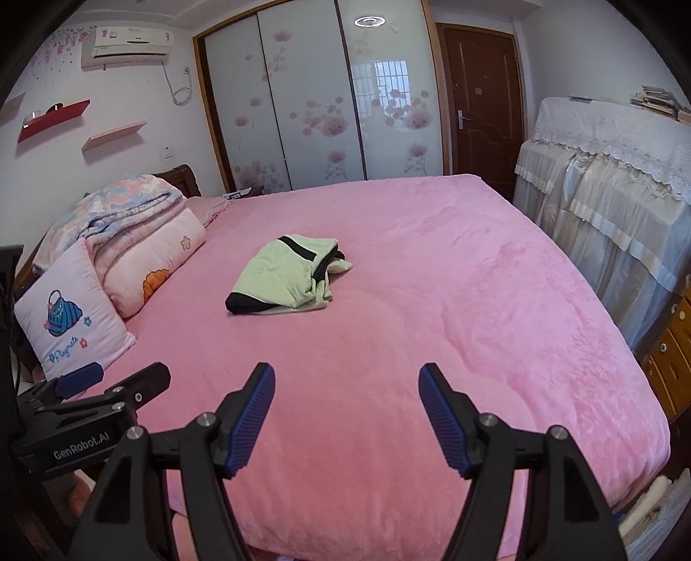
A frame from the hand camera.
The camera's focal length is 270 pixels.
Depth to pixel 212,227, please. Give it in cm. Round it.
136 cm
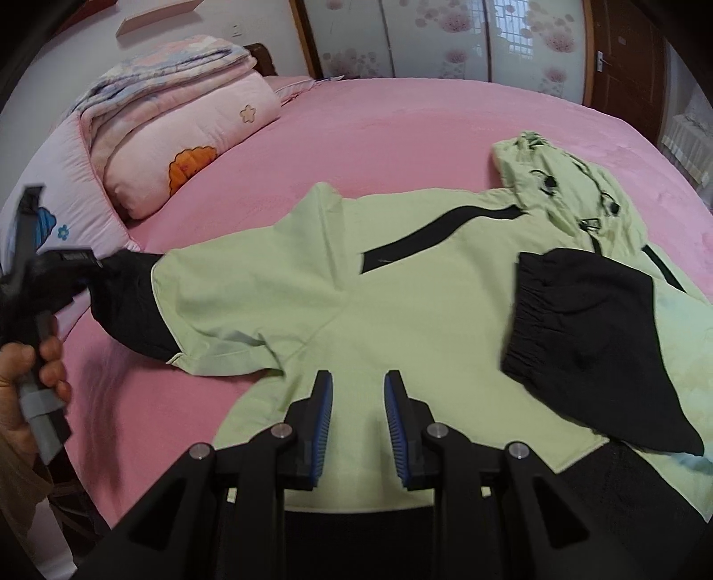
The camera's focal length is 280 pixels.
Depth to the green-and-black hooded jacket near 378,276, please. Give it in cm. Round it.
23 cm
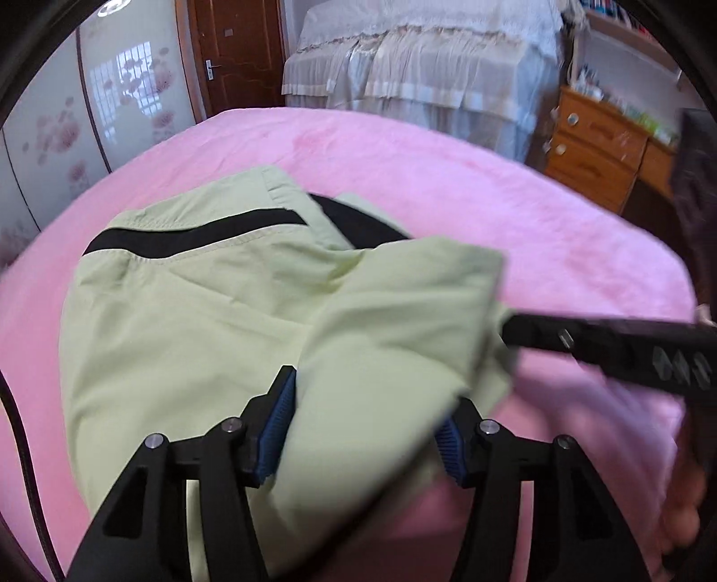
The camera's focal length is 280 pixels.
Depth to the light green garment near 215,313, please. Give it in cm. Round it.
15 cm
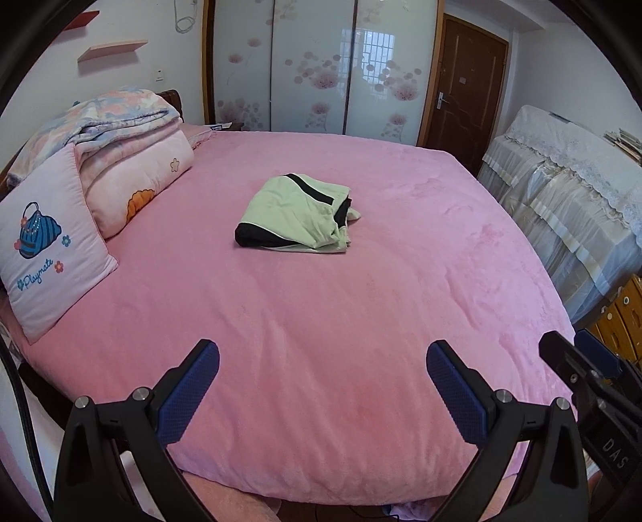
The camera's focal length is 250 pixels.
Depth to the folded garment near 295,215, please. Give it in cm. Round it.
64 cm
